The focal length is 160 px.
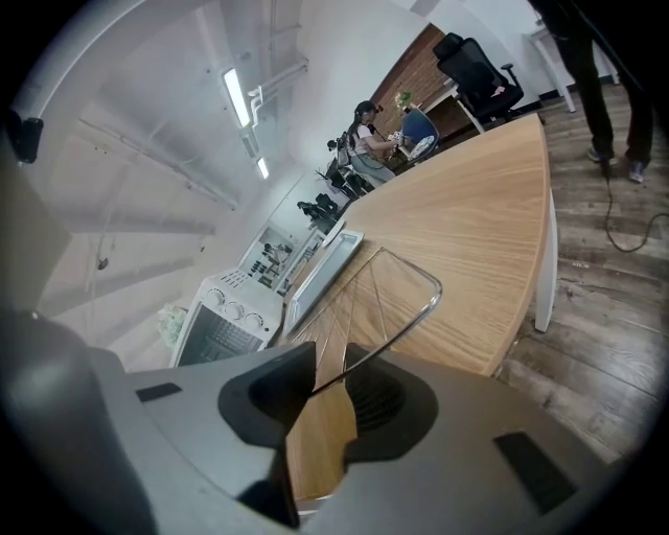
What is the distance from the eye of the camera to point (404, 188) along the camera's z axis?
32.0 centimetres

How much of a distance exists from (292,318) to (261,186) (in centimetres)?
560.7

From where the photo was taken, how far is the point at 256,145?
8.645 feet

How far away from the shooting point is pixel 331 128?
279.4 centimetres

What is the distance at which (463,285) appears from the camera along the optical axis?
0.334 ft

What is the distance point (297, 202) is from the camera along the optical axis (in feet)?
16.451

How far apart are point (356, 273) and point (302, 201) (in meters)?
5.311

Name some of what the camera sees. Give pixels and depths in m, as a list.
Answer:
- rack [387, 293]: 0.180 m

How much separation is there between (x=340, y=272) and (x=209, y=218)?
544.7 cm

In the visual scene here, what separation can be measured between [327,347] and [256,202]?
223.90 inches

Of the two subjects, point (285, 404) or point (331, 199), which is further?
point (331, 199)

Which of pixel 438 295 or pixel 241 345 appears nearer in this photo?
pixel 438 295

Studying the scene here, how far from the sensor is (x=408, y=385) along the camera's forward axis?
0.177 ft

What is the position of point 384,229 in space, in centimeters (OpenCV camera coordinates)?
(9.9, -6.8, 28.9)

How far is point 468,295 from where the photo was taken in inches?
3.70

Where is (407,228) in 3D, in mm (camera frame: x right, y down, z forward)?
(113, -55, 222)

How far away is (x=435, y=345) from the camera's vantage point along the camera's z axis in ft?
0.314

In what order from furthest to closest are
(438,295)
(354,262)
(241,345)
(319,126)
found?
(319,126) → (241,345) → (354,262) → (438,295)
